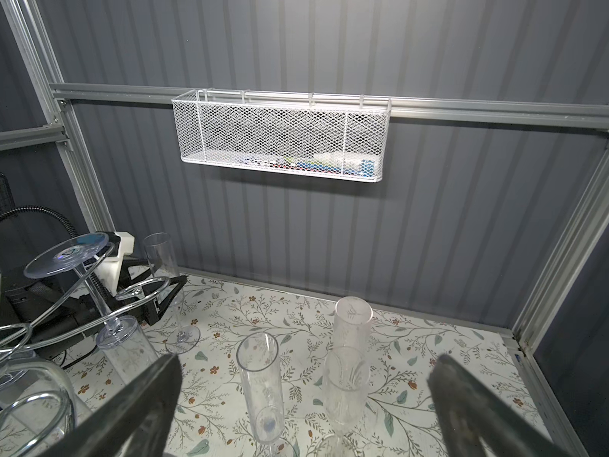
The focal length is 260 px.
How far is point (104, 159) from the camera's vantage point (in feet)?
2.37

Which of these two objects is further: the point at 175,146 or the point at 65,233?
the point at 65,233

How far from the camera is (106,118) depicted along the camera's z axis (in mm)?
660

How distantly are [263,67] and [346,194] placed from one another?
0.30 meters

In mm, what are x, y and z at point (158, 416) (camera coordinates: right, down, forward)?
(-43, 52, 78)

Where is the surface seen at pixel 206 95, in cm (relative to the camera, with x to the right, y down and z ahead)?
(-20.7, -26.2, 53.4)

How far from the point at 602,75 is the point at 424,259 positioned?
16.10 inches

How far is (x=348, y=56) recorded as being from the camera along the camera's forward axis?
0.47 m

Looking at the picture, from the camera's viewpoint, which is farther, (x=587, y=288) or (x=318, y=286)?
(x=318, y=286)

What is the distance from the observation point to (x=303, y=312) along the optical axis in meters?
0.65

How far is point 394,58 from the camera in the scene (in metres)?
0.45

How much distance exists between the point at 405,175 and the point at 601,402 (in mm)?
482

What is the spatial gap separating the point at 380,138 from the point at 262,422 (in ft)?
1.32

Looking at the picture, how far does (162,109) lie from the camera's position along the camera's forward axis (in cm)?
60.9

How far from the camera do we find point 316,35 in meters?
0.46

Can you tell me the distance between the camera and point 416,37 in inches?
16.88

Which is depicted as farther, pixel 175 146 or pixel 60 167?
pixel 60 167
